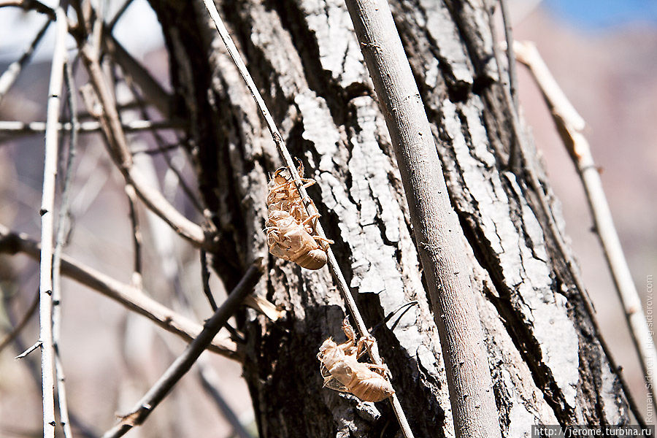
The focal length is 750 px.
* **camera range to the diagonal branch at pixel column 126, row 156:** 26.1 centimeters
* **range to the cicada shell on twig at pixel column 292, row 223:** 19.5 centimeters
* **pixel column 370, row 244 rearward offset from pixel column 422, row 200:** 3.2 centimeters
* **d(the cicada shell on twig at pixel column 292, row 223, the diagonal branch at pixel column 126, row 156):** 9.3 centimeters
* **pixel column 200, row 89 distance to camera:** 26.0 centimeters
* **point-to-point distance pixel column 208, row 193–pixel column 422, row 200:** 10.4 centimeters
